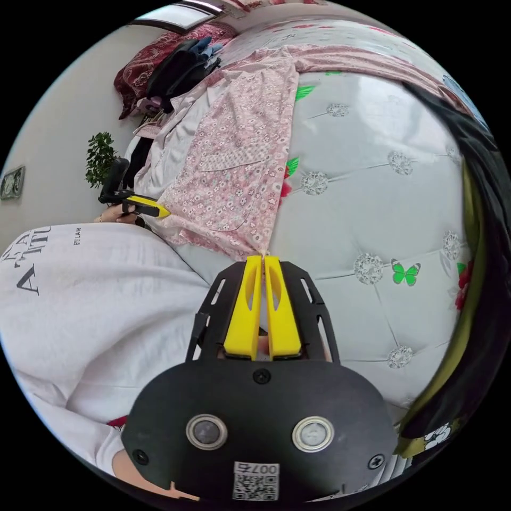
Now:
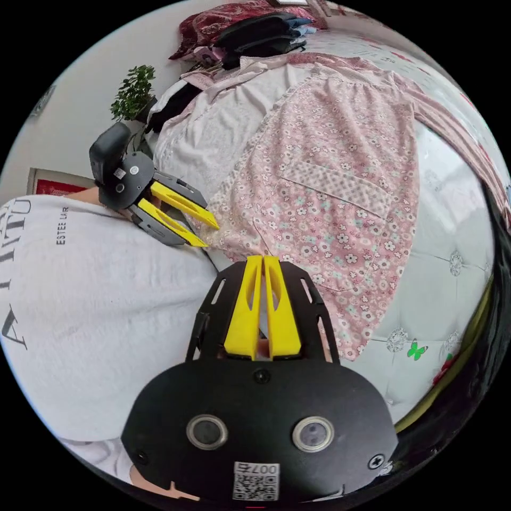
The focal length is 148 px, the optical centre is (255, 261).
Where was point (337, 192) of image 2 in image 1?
[232, 164]
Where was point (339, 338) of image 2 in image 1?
hidden
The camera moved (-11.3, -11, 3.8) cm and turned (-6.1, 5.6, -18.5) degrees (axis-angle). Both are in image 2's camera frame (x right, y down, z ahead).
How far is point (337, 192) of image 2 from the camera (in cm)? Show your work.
Match in image 1: (232, 164)
Lens distortion: too large to triangulate
Depth by eye ≈ 17.1 cm
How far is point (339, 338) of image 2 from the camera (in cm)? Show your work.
Match in image 1: hidden, so can't triangulate
Depth by eye ≈ 15.1 cm
